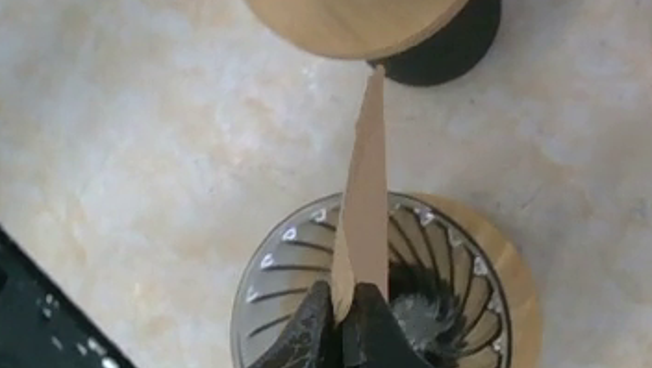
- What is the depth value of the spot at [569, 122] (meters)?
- roughly 0.441 m
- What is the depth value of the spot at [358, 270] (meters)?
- roughly 0.143 m
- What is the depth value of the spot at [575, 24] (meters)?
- roughly 0.445 m
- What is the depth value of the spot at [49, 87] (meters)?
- roughly 0.565 m
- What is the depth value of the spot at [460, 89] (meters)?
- roughly 0.465 m
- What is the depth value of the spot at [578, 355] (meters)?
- roughly 0.428 m
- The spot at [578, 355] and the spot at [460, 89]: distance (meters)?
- roughly 0.164 m
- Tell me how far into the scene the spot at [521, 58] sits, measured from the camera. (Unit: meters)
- roughly 0.454 m
